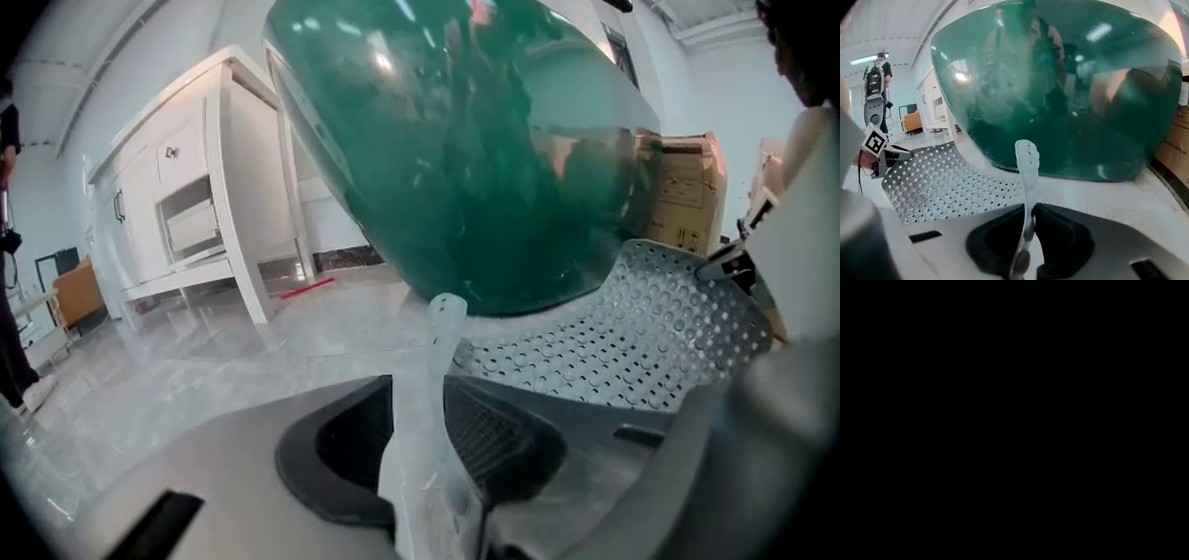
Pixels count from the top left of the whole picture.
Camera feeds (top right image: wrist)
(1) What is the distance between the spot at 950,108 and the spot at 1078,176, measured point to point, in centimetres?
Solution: Straight line: 58.9cm.
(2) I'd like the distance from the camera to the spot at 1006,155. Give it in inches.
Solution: Around 15.9in.
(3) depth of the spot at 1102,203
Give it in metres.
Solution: Maybe 0.205m.
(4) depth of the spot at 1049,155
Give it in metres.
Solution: Close to 0.324m.
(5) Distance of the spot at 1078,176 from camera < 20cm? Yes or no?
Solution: no
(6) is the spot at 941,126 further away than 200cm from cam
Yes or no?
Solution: no
